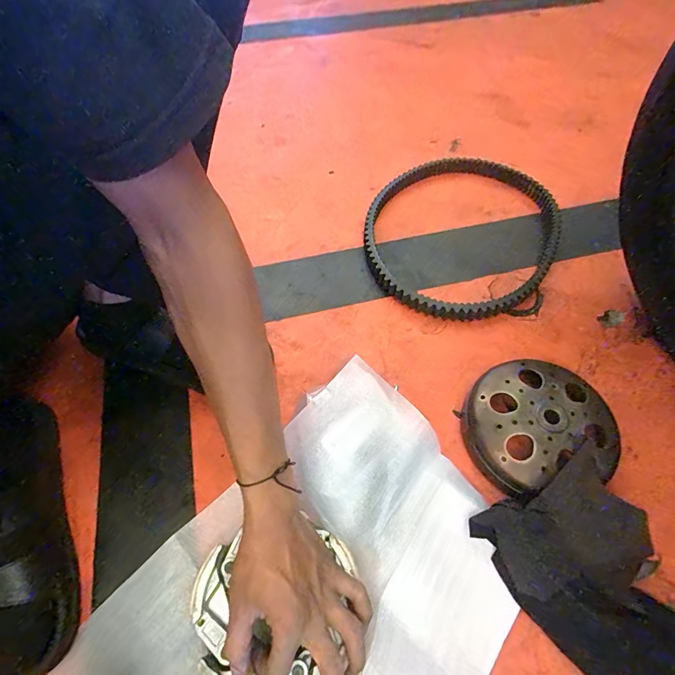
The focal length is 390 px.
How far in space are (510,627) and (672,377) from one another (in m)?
0.372

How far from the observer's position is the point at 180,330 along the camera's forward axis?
0.935 ft

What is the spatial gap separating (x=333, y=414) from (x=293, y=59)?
1.106 meters

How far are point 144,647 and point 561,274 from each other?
671 mm

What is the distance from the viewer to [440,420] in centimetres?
46.3

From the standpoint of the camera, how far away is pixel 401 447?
38.8 centimetres

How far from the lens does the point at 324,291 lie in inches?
22.70

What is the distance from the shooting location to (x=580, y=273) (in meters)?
0.588

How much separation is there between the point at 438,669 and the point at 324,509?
0.154 metres

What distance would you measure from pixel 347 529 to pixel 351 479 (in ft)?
0.148

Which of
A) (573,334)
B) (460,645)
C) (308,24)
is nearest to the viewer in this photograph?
(460,645)

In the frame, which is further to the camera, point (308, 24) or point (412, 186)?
point (308, 24)

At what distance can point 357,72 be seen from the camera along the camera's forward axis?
1.059 meters

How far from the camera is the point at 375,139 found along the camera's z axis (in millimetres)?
955

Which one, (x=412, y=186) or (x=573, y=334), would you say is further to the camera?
(x=412, y=186)

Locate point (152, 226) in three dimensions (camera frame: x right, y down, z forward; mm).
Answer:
(-117, -70, 245)

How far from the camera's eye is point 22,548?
1.167ft

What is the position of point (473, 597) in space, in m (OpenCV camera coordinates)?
(0.124, 0.238, 0.353)

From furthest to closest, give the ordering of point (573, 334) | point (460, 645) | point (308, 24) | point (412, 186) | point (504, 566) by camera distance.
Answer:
point (308, 24)
point (412, 186)
point (573, 334)
point (504, 566)
point (460, 645)

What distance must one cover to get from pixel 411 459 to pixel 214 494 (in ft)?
0.699

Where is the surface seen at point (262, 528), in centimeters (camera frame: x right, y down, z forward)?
(-6.0, 15.2, 30.7)

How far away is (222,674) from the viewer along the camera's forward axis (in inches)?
12.21

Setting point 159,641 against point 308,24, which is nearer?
point 159,641
